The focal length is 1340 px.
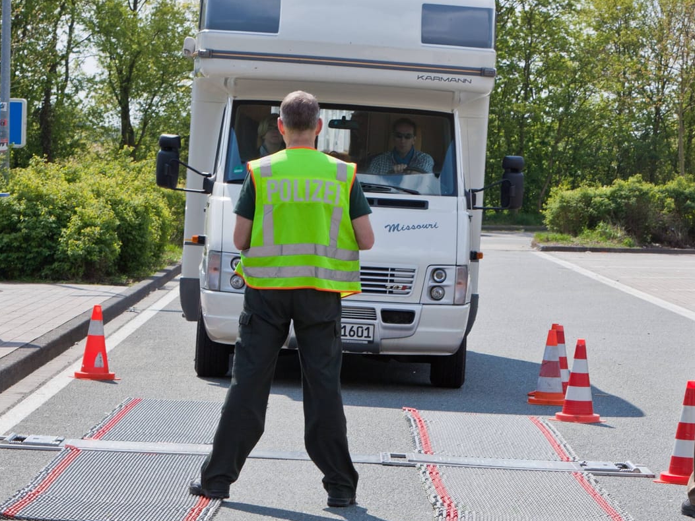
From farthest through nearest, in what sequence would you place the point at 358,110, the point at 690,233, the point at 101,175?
the point at 690,233 → the point at 101,175 → the point at 358,110

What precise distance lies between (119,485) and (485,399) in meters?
3.94

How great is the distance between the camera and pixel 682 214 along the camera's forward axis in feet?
120

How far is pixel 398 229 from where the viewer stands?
9881 mm

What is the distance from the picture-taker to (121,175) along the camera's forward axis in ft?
83.2

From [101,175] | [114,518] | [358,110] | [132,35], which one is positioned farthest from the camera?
[132,35]

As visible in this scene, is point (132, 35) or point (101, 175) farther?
point (132, 35)

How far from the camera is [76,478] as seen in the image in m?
6.62

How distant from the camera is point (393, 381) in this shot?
426 inches

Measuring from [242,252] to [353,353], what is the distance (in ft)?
14.4

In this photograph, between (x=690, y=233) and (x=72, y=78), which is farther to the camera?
(x=72, y=78)

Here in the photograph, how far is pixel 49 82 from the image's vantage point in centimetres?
5538

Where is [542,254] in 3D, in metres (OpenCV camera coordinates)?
(4.75, -0.14, 32.59)

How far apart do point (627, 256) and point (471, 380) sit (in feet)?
73.2

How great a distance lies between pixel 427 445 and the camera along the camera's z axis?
7.75 metres

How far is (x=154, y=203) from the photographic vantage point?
866 inches

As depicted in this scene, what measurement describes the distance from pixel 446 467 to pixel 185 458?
139cm

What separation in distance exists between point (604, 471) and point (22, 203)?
505 inches

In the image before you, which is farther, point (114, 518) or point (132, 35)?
point (132, 35)

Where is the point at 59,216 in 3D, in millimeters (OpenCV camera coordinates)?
(-3981, -605, 18669)

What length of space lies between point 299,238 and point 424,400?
12.7 feet

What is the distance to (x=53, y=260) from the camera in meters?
18.4

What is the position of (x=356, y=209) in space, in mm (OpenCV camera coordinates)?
(40, -237, 6235)
